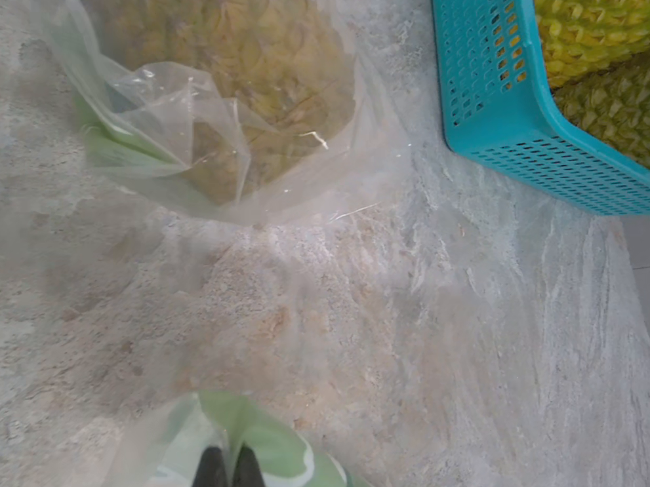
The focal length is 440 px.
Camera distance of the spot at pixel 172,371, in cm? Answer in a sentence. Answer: The estimated depth of the spot at pixel 172,371 from the camera is 23.3 centimetres.
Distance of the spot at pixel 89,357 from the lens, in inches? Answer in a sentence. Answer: The spot at pixel 89,357 is at a depth of 8.1 inches.
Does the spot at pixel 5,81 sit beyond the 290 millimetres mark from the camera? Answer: no
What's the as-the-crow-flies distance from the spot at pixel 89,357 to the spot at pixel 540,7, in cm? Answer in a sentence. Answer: As the crow flies, the spot at pixel 89,357 to the spot at pixel 540,7 is 49.9 centimetres.
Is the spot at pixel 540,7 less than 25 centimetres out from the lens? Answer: no
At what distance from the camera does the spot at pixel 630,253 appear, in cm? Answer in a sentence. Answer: Along the camera's viewing axis, the spot at pixel 630,253 is 68.5 centimetres out.
